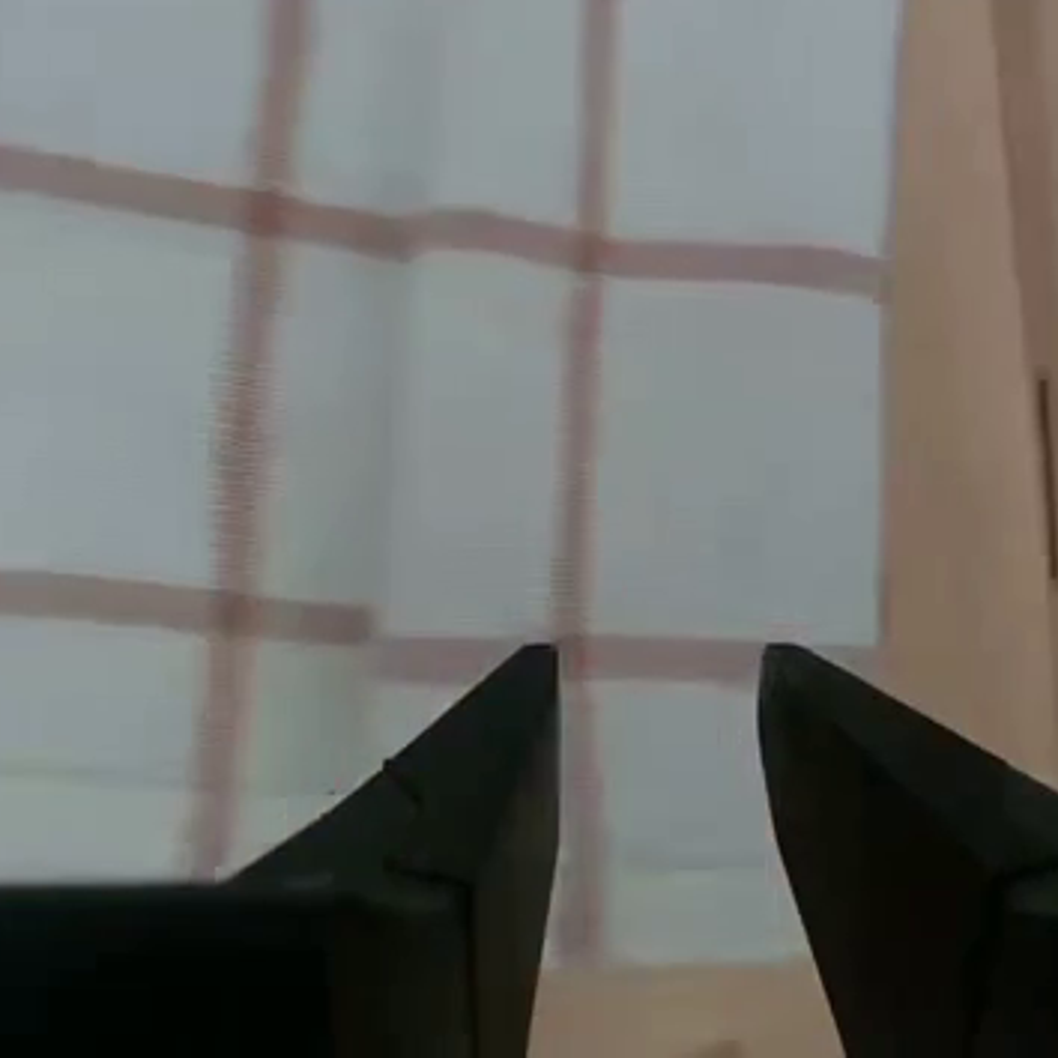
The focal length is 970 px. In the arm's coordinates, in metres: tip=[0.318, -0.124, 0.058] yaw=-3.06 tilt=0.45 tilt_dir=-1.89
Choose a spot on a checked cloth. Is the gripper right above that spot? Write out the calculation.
Checked cloth: pixel (243, 431)
Where the gripper would land: (571, 659)
Gap right in the image ≈ -0.056 m
Gap up in the image ≈ 0.039 m
Image right, in the arm's axes = (cos(yaw), sin(yaw)) = (cos(-3.06), sin(-3.06)) = (-0.997, -0.082)
Image up, in the arm's axes = (-sin(yaw), cos(yaw)) = (0.082, -0.997)
Move = gap right × image right + gap up × image up = -0.056 × (-0.997, -0.082) + 0.039 × (0.082, -0.997) = (0.059, -0.034) m
Target = tip + move = (0.318, -0.124) + (0.059, -0.034) = (0.377, -0.158) m
Length of the move = √(0.059² + (-0.034)²) = 0.068 m
Lined up (within 0.02 m)? 0.068 ≥ 0.02, so no
